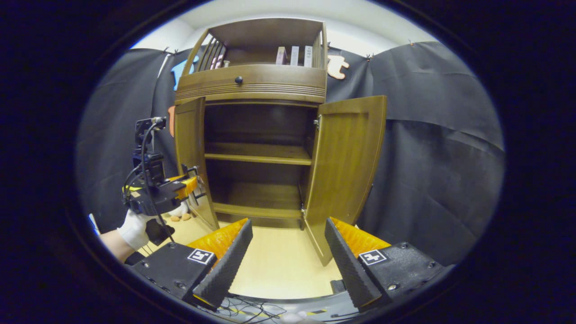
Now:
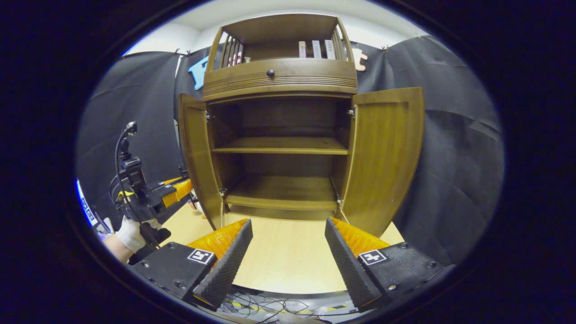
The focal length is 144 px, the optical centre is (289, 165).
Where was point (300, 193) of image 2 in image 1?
[266, 201]
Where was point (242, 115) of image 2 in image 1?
[215, 120]
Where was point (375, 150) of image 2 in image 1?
[334, 161]
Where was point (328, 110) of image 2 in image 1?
[299, 119]
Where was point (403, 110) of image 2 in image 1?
[363, 121]
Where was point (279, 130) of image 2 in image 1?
[249, 137]
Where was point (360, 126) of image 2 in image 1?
[323, 136]
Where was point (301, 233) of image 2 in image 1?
[265, 240]
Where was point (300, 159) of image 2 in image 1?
[269, 167]
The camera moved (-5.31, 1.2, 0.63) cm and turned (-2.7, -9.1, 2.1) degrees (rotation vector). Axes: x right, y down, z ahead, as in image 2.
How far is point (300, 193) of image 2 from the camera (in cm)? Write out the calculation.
Match in image 1: (266, 201)
Lens distortion: too large to triangulate
Depth by eye ~ 71.1 cm
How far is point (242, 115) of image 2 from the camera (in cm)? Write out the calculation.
Match in image 1: (215, 120)
Lens distortion: too large to triangulate
Depth by eye ~ 78.4 cm
